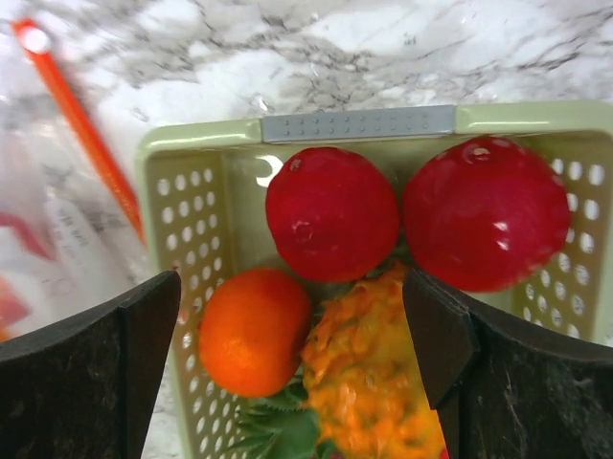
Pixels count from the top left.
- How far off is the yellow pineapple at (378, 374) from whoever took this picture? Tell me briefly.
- Looks like 17.8 centimetres.
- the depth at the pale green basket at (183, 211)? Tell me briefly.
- 20.7 centimetres, roughly.
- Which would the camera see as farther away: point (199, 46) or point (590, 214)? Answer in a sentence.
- Point (199, 46) is further.
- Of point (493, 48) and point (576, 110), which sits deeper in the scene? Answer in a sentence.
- The farther one is point (493, 48).
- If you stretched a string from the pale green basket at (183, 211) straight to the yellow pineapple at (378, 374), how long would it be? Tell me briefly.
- Somewhere around 13.2 centimetres.
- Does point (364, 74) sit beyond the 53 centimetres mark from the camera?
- No
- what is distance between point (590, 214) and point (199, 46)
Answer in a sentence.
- I'd say 23.4 centimetres.
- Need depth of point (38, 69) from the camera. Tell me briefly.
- Estimated at 25.3 centimetres.
